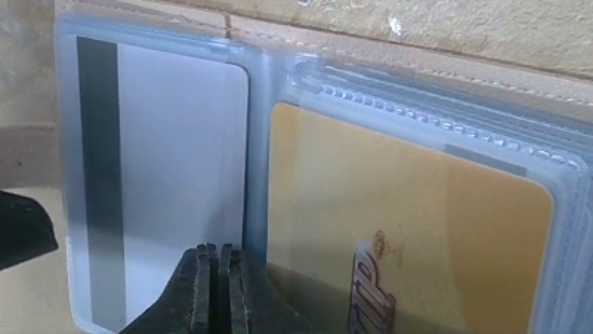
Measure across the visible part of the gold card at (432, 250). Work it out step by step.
Real size ≈ 5.1 cm
Edge pixels: (269, 199), (537, 283)
Apparent size = √((537 − 269)² + (283 − 199)²) = 281 px
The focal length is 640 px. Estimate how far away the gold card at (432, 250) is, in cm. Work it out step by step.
Depth = focal length × real size ÷ apparent size = 640 × 5.1 ÷ 281 = 11.6 cm
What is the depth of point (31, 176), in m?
0.204
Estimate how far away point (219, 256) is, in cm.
13.6
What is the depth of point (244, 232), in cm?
14.9
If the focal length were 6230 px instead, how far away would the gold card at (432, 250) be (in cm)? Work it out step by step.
Depth = focal length × real size ÷ apparent size = 6230 × 5.1 ÷ 281 = 113.1 cm
